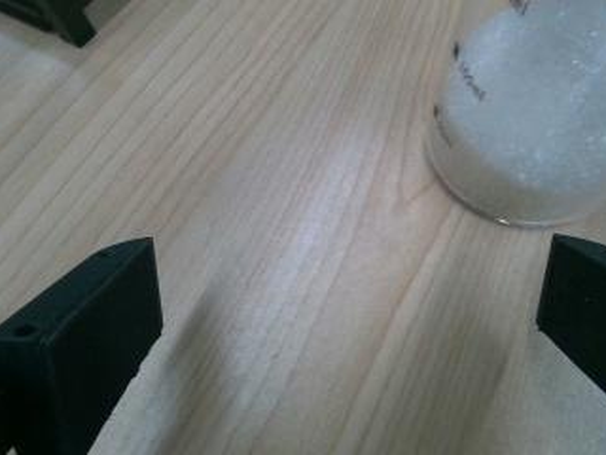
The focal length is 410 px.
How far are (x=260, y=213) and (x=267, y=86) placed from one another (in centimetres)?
6.2

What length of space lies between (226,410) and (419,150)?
0.394ft

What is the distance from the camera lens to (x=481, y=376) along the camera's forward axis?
0.429 ft

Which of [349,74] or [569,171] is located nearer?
[569,171]

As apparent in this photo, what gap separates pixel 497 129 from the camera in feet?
0.394

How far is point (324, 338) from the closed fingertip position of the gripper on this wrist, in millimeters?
38

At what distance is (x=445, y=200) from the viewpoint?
157 millimetres

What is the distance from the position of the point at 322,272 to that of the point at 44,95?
143 mm

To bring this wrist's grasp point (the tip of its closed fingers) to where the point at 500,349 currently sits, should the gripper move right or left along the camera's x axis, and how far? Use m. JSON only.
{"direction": "right", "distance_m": 0.055}

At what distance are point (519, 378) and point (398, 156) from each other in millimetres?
90

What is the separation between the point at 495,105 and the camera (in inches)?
4.59

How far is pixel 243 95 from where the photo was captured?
0.588ft

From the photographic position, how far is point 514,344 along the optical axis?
13.4 centimetres

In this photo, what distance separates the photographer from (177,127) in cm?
17.2

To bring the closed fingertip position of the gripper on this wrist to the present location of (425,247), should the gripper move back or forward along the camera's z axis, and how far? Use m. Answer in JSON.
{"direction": "forward", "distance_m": 0.036}

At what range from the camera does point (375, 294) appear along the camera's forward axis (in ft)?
0.469

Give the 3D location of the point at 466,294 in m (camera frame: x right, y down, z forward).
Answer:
(0.057, 0.023, 0.142)

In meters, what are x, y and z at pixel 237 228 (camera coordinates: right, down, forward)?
(-0.024, 0.000, 0.154)

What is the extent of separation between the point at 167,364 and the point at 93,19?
0.169 m

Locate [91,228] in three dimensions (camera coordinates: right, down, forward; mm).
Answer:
(-78, 0, 152)

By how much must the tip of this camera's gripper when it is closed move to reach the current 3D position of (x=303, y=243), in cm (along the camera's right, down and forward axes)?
(-1.0, -0.2, 3.8)

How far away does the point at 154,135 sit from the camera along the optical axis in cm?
17.1

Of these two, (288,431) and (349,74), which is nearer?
(288,431)

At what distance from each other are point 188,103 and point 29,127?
66 millimetres

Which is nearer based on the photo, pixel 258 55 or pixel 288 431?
pixel 288 431
